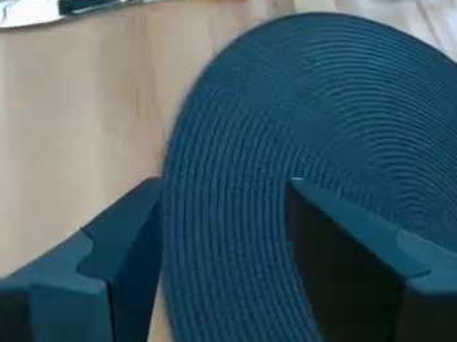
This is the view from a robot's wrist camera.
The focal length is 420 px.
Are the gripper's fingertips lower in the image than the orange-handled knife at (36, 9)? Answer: yes
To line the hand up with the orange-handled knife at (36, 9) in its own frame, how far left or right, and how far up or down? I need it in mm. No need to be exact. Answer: left 106, then up 36
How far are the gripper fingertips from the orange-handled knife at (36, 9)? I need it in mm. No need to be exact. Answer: 201
